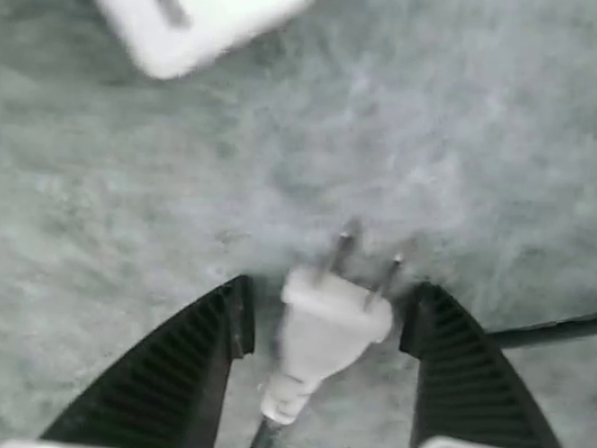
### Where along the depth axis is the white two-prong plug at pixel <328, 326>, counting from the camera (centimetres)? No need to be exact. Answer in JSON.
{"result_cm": 11}

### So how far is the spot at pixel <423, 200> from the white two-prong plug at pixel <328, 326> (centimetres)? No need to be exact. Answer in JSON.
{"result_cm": 4}

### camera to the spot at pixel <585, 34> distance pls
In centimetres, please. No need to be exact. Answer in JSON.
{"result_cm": 10}

